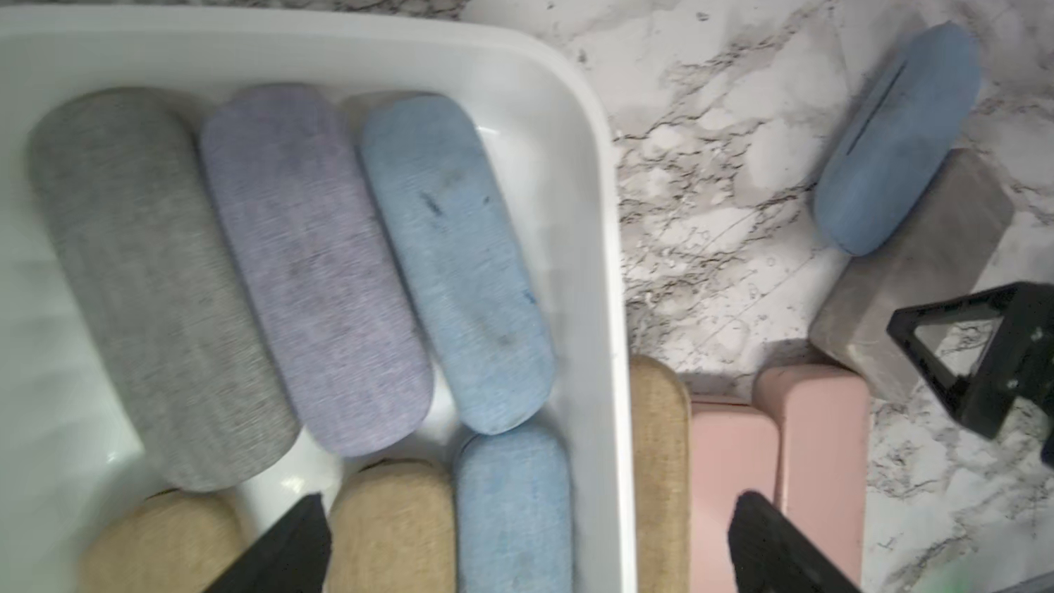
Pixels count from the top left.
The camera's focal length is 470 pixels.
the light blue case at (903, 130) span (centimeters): 15
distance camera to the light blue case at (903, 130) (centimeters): 29
